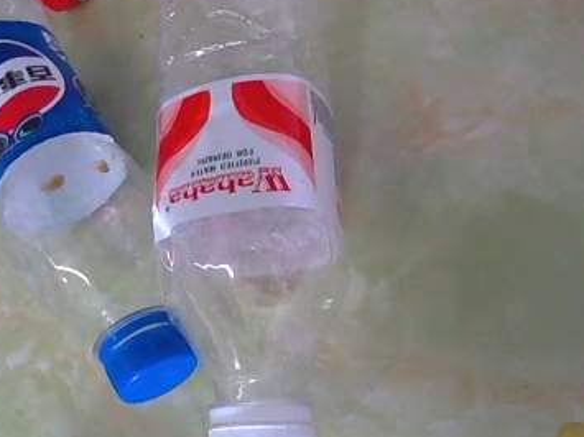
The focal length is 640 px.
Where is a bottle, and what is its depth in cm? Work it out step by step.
Pixel: (245, 179)
Edge pixels: (154, 180), (333, 163)
Size in the image = sqrt((333 - 154)^2 + (180 - 163)^2) = 180 px
Physical size: about 5.9 cm
Depth = focal length * physical size / size in the image = 640 * 5.9 / 180 = 21.0 cm
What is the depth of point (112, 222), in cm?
22.6
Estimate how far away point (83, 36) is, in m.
0.337
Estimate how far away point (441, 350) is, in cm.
21.6
